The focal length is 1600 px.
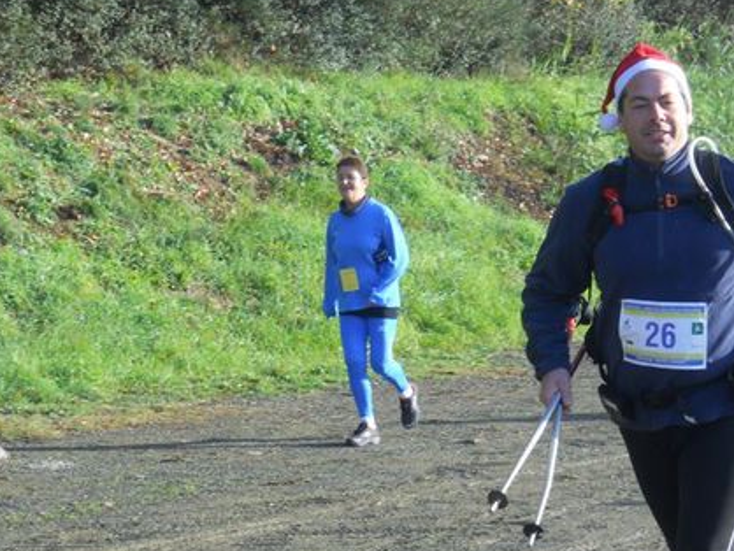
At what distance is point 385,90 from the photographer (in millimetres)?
21399

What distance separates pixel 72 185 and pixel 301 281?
250 centimetres

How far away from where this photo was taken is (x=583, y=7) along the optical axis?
26.8 m

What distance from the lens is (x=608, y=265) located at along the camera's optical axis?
191 inches

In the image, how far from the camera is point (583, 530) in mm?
7877

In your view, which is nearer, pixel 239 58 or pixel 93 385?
pixel 93 385

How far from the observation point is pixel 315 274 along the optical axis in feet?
51.5

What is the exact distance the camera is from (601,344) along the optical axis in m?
4.95

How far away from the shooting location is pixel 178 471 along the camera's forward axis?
9.55 meters

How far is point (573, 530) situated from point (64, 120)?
10481 mm

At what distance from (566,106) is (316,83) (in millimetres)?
5002

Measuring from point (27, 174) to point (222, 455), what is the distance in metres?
6.37

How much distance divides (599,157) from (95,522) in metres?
16.0

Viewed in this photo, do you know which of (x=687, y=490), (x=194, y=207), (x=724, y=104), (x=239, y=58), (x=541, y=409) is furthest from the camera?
(x=724, y=104)

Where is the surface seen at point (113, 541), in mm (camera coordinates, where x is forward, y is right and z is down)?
(7721, -1221, 1280)

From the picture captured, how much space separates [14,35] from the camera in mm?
17458

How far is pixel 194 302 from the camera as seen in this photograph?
577 inches

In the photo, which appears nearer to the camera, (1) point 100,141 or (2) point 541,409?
(2) point 541,409

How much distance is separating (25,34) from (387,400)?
7.43m

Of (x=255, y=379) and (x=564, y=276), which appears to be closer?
(x=564, y=276)

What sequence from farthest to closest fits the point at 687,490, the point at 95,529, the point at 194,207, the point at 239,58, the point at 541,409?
1. the point at 239,58
2. the point at 194,207
3. the point at 541,409
4. the point at 95,529
5. the point at 687,490

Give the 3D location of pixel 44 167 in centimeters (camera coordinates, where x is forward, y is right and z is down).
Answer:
(1587, -321, -107)

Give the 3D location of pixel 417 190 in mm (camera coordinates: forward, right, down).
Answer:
(18881, 588, -1002)
